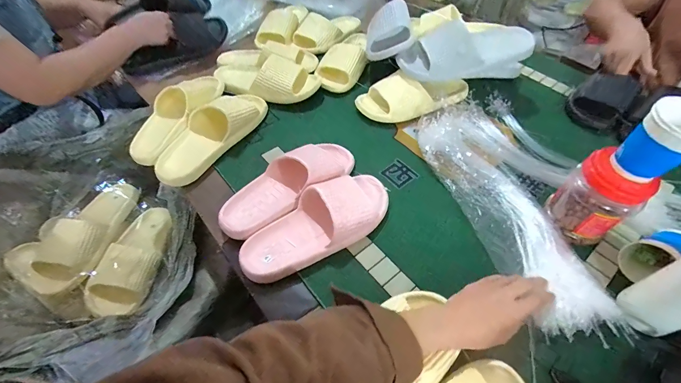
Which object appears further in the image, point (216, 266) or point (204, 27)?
point (204, 27)

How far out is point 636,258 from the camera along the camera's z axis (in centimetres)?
49.5

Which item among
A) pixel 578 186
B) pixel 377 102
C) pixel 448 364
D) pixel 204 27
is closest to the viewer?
pixel 448 364

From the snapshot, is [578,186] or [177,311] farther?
[177,311]

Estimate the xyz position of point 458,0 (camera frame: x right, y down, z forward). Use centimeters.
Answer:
(38.7, -62.6, 104.0)

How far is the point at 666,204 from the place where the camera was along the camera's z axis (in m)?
0.572

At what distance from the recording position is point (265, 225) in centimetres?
50.0

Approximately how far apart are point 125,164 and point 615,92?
3.695ft

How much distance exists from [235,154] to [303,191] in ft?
0.672

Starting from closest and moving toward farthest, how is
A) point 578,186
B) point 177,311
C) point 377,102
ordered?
1. point 578,186
2. point 177,311
3. point 377,102

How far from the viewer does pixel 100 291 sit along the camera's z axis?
58.0 cm

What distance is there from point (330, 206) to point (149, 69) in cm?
65.9

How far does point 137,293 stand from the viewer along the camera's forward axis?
0.600m

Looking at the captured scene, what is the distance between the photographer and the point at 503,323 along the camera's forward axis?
39.0cm

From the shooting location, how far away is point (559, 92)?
76.8cm

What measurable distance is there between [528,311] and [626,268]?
22.0 centimetres

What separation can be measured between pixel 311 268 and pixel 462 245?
0.232 m

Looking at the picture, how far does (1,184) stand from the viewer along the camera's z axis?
0.663 meters

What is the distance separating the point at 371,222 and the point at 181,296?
378 mm

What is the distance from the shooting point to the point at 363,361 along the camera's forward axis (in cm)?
29.4

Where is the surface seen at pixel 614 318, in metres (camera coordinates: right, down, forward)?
(0.368, 0.171, 0.426)

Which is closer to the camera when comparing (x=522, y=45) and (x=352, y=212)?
(x=352, y=212)

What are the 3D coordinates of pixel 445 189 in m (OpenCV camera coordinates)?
(0.188, -0.004, 0.569)
